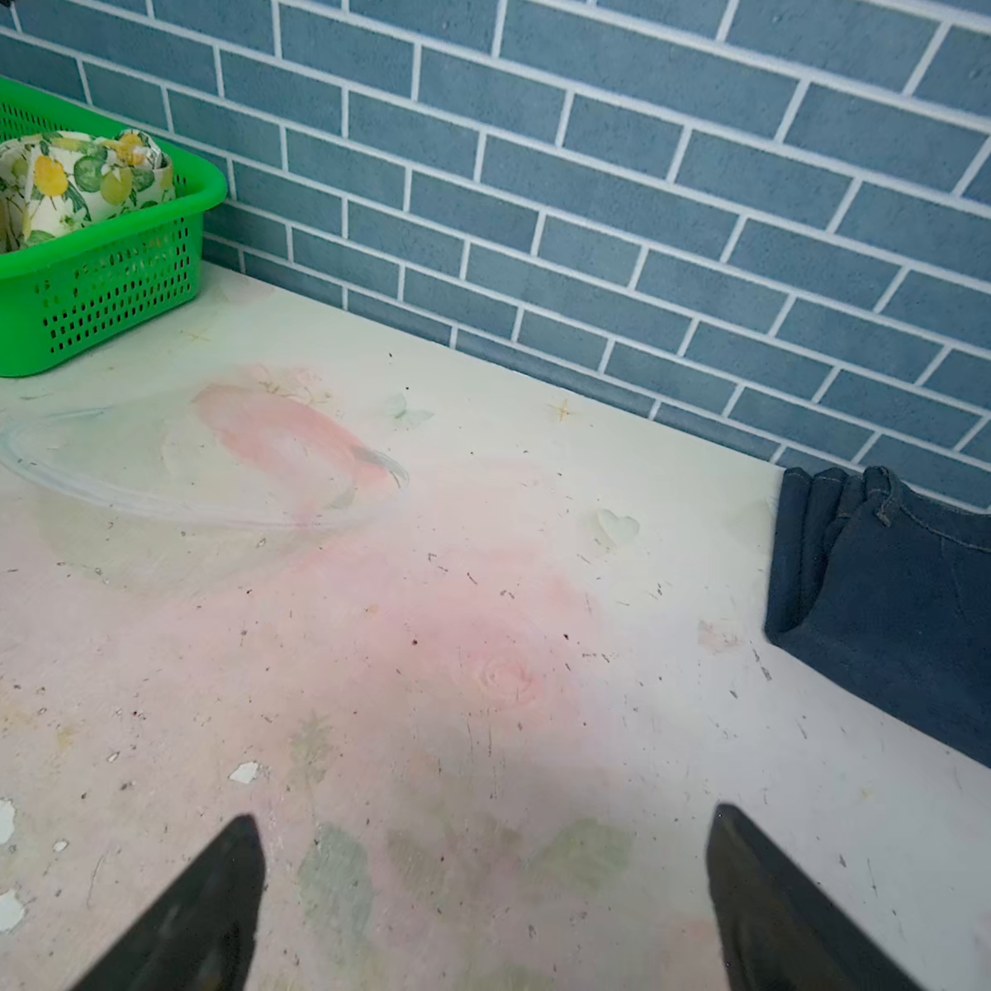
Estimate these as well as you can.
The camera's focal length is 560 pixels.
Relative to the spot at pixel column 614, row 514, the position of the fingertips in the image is lower.
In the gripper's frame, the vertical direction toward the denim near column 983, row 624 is down.
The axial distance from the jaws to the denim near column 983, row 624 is 9.6 in.
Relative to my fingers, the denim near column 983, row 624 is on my right.
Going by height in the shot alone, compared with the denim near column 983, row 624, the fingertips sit lower.
